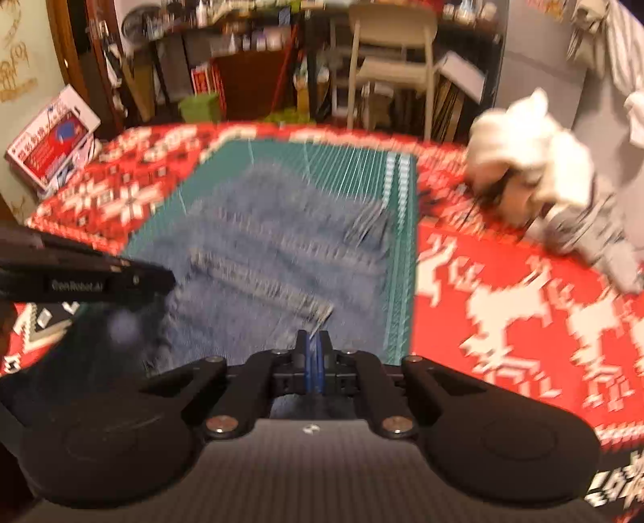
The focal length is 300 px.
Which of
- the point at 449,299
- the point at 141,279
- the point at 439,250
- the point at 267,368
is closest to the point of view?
the point at 267,368

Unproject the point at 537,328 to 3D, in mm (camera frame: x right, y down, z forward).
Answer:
(199, 56, 199)

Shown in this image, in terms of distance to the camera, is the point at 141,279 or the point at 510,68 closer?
the point at 141,279

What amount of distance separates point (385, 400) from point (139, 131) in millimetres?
721

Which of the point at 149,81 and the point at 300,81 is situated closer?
the point at 300,81

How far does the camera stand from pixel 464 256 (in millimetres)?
261

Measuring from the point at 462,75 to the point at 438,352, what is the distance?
5.040ft

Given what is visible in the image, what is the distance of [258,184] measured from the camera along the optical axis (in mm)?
278

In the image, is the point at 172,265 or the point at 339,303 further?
the point at 172,265

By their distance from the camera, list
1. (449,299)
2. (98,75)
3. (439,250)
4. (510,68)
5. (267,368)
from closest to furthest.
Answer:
(267,368) → (449,299) → (439,250) → (510,68) → (98,75)

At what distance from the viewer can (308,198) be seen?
279mm

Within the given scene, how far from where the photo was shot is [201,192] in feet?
1.152

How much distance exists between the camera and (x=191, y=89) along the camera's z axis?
2032 mm

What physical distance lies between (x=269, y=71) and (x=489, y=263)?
1725mm

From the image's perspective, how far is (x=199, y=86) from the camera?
1.778m

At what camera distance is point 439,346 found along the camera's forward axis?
0.203m

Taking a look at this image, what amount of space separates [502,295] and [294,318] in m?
0.187

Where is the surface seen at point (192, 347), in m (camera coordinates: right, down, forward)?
(-0.082, 0.059, 0.194)

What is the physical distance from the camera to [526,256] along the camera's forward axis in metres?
0.255

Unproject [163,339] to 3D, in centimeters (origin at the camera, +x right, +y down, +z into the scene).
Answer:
(-10.9, 5.7, 20.0)

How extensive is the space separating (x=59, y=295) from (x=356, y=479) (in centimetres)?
14.6

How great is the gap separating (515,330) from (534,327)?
0.074 feet

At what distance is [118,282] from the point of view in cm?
14.8
